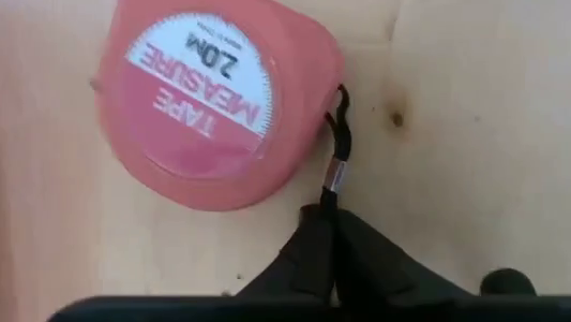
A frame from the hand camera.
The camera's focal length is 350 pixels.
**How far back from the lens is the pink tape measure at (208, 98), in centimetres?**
8.2

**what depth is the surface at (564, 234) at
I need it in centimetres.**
9.2

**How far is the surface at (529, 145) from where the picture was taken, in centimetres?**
9.0

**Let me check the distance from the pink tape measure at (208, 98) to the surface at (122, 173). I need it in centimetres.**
5.4

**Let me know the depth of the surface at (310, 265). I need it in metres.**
0.068

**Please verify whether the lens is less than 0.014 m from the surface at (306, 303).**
No.

